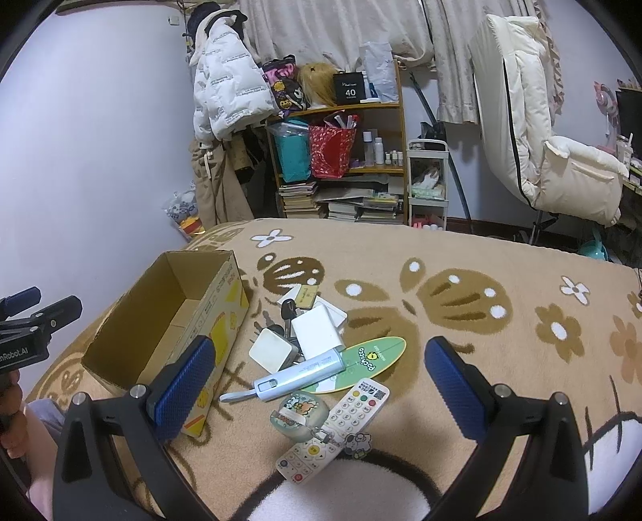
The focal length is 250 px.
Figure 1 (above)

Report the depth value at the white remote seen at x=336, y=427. 214 millimetres
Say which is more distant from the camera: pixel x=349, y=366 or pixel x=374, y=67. Pixel x=374, y=67
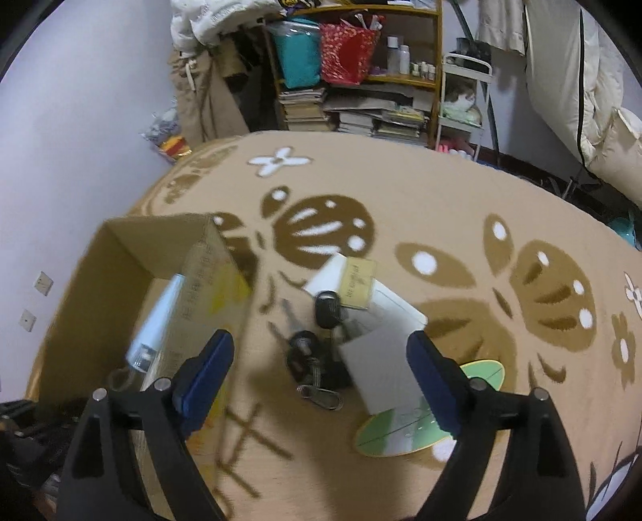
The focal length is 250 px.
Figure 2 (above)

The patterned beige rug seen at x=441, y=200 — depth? 289 millimetres
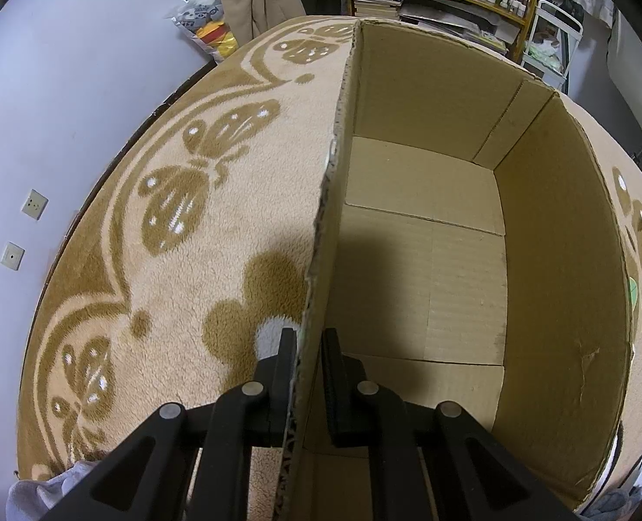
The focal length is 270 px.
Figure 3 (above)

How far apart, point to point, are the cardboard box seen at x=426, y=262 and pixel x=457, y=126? 108 millimetres
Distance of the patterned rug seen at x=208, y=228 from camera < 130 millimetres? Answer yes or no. No
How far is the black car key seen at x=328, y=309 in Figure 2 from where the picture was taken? 197 millimetres
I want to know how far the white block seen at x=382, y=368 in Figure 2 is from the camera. 162 millimetres
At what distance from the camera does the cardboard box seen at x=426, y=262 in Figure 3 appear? 173 millimetres
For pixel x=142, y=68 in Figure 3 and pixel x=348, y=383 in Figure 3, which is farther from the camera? Pixel x=142, y=68 in Figure 3
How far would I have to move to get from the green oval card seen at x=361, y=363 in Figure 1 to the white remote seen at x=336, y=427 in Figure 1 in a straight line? 92 millimetres
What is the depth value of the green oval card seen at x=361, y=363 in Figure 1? 286 millimetres
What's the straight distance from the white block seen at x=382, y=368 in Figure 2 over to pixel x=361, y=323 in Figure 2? 47 millimetres
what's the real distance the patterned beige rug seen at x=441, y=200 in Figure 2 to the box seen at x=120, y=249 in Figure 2 385 millimetres
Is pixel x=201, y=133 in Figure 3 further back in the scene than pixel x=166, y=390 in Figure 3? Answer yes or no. Yes
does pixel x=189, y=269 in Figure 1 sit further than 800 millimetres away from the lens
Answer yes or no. No
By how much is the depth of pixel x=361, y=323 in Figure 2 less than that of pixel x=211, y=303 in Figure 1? 80 millimetres
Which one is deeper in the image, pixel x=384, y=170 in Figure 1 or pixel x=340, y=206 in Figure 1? Pixel x=340, y=206 in Figure 1
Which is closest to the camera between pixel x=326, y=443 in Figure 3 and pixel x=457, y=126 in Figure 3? Pixel x=326, y=443 in Figure 3
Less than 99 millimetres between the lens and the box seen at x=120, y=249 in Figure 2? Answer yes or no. No
